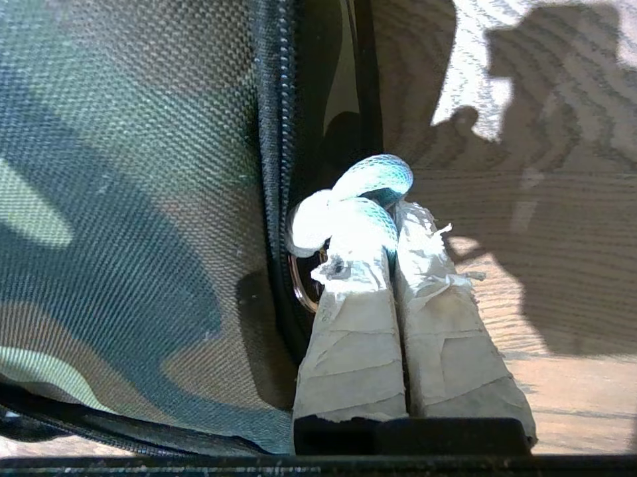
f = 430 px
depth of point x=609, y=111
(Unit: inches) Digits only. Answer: 8.6
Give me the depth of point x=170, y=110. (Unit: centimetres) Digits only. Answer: 8.5
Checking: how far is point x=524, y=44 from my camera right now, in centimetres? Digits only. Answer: 22.0
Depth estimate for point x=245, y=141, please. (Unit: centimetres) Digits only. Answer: 8.6
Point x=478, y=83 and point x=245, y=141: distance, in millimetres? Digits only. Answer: 196
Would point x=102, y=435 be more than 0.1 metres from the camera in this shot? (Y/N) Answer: Y
